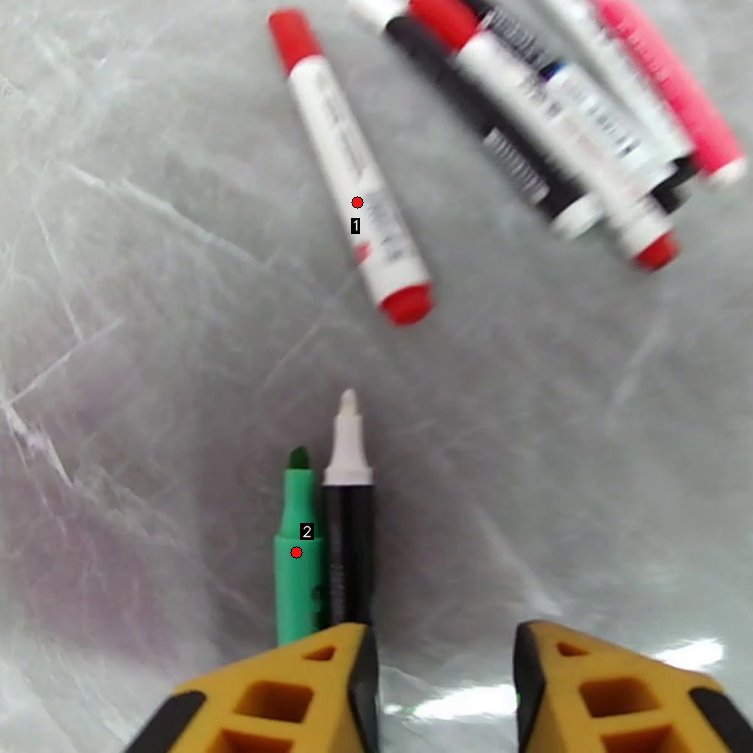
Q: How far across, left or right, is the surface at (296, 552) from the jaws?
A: 4.5 cm to the left.
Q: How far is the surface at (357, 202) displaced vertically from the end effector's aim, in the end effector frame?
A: 6.3 cm up.
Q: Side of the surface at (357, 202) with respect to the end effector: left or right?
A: Left.
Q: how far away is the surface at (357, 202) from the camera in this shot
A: Approximately 15.1 cm.
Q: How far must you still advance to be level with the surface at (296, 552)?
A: Approximately 4.3 cm.
